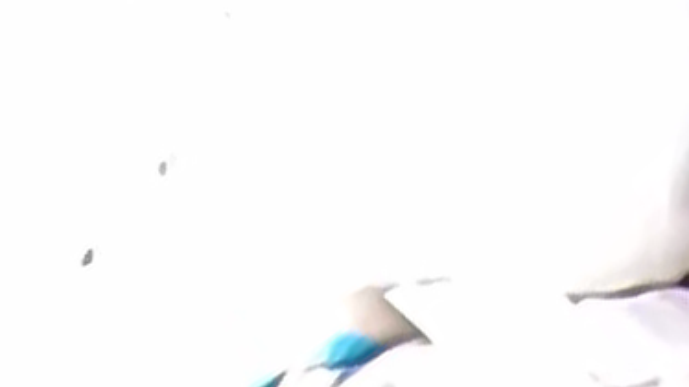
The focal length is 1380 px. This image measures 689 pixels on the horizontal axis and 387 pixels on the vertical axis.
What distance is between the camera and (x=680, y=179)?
3.345 feet

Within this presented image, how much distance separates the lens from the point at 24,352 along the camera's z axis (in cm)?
79.9

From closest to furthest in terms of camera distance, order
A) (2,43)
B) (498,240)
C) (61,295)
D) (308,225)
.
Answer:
(2,43)
(61,295)
(308,225)
(498,240)

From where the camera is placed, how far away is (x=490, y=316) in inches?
34.48

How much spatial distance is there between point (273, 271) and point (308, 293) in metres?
0.028

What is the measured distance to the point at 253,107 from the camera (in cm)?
82.1

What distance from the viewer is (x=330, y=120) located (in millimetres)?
870

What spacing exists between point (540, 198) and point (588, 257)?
0.068 m

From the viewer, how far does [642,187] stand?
1.017 m

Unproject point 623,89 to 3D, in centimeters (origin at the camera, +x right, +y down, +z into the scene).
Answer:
(19.9, -7.4, 97.7)

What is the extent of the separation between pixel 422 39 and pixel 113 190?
22.6cm

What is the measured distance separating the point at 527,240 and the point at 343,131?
20.2cm

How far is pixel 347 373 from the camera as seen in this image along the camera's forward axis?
2.867 feet

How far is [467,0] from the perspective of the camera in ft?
2.871

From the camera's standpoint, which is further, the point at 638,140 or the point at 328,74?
the point at 638,140

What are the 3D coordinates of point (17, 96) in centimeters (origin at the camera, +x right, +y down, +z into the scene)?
(-16.3, -4.8, 69.9)

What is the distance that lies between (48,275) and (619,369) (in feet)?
1.168

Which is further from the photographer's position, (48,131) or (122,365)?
(122,365)

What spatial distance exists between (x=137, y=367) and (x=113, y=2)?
25.7cm

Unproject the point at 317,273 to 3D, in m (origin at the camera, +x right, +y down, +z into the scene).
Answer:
(-0.017, 0.052, 0.894)

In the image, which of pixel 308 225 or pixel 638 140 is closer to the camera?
pixel 308 225

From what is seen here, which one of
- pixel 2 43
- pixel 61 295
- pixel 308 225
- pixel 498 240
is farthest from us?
pixel 498 240

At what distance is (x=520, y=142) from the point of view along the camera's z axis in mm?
964
